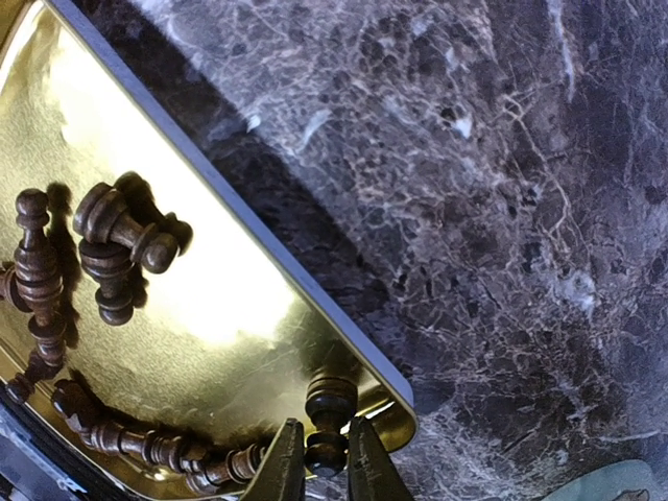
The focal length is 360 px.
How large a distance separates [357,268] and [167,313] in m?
0.058

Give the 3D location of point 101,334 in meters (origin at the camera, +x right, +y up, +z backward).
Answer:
(-0.079, -0.030, -0.108)

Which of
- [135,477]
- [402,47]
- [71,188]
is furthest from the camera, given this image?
[135,477]

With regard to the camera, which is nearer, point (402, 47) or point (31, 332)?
point (402, 47)

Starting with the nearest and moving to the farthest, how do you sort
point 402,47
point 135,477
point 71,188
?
point 402,47, point 71,188, point 135,477

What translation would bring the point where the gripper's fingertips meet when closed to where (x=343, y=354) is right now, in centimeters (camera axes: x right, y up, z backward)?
(0.5, 2.4, -0.2)

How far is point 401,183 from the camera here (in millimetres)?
75

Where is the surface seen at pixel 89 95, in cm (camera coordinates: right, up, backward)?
(-6.0, 4.0, -7.2)

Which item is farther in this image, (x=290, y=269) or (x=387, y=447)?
(x=387, y=447)

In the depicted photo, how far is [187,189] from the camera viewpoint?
0.080 m

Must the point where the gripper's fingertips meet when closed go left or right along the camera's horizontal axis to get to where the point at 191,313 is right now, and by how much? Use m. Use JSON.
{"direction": "left", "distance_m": 0.038}

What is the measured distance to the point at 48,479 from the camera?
0.765ft

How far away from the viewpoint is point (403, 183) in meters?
0.074

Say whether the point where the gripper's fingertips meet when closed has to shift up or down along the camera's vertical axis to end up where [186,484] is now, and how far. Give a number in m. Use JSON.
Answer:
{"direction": "down", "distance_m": 0.048}

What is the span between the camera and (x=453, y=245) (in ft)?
0.260

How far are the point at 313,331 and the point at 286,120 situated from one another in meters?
0.053

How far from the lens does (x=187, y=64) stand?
69mm

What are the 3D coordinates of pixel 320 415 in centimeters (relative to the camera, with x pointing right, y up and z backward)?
(-0.1, -4.5, -9.0)

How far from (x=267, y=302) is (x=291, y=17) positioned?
6.8 cm

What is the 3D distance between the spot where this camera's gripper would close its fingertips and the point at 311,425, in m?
0.020

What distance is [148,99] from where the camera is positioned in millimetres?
68

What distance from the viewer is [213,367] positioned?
0.105 meters

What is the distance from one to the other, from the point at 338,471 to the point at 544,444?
9.7 centimetres

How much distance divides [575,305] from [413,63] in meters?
0.075

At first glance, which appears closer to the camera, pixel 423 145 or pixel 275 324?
pixel 423 145

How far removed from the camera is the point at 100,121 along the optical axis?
0.075 m

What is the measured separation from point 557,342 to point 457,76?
78mm
